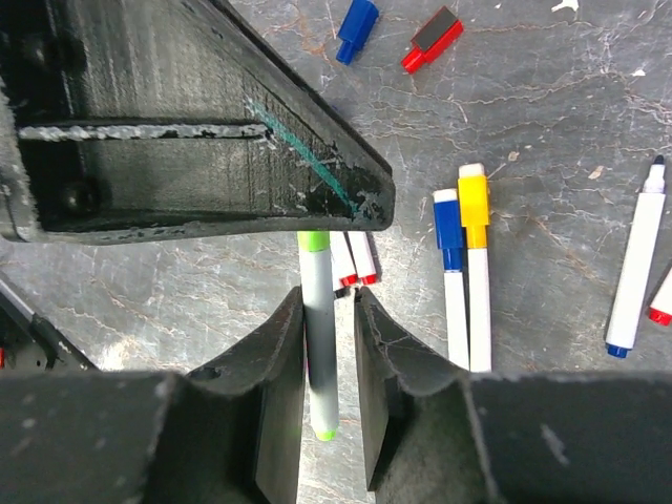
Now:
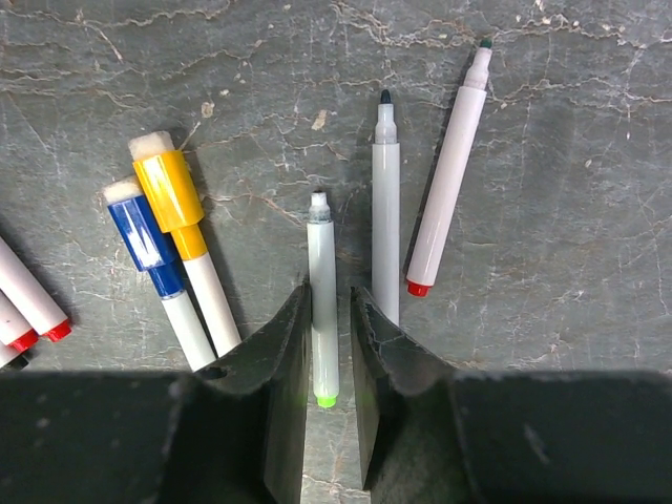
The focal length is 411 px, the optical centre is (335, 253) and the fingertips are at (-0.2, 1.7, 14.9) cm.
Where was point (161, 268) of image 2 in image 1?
[452, 249]
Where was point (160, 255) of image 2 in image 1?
[455, 240]
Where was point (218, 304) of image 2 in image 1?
[483, 286]
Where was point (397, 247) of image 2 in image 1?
[645, 280]
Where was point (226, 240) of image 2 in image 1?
[499, 245]
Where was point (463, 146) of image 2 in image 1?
out of view
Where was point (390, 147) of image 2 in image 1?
[656, 196]
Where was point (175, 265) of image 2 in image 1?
[462, 250]
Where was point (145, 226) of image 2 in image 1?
[452, 219]
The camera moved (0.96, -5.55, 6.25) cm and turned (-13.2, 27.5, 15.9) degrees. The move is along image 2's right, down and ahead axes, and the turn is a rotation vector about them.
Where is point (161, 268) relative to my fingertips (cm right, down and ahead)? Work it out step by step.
In image 1: (452, 249)
Lens distortion: small
Corrected for the turn = (452, 249) rotated by (13.2, -27.5, -15.9) degrees = (233, 148)
Shift in y = 148 - 268 = -120 px
Pixels from centre = 148 - 253 = -105 px
Depth = (focal length * move down - pixels from centre * move ahead) / shift = (411 * (-5.55) - (-105) * 6.25) / (-120) = (-2281.05 - (-656.25)) / (-120) = -1624.8 / (-120) = 13.5 cm
Right of the camera = (x - centre x) * depth / focal length = (161 - 335) * 13.5 / 411 = -5.7 cm
Down from the camera = (y - centre y) * depth / focal length = (268 - 253) * 13.5 / 411 = 0.5 cm
Offset = (right, down, depth) - fingertips = (-5.7, 0.5, 13.5) - (-0.2, 1.7, 14.9) = (-5.5, -1.2, -1.4) cm
Between the fingers? no
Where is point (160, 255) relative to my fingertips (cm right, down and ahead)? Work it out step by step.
In image 1: (455, 240)
Lens distortion: small
Corrected for the turn = (455, 240) rotated by (13.2, -27.5, -15.9) degrees = (234, 138)
Shift in y = 138 - 255 = -117 px
Pixels from centre = 138 - 253 = -115 px
Depth = (focal length * move down - pixels from centre * move ahead) / shift = (411 * (-5.55) - (-115) * 6.25) / (-117) = (-2281.05 - (-718.75)) / (-117) = -1562.3 / (-117) = 13.4 cm
Right of the camera = (x - centre x) * depth / focal length = (160 - 335) * 13.4 / 411 = -5.7 cm
Down from the camera = (y - centre y) * depth / focal length = (255 - 253) * 13.4 / 411 = 0.1 cm
Offset = (right, down, depth) - fingertips = (-5.7, 0.1, 13.4) - (-0.2, 1.7, 14.9) = (-5.5, -1.6, -1.5) cm
Between the fingers? no
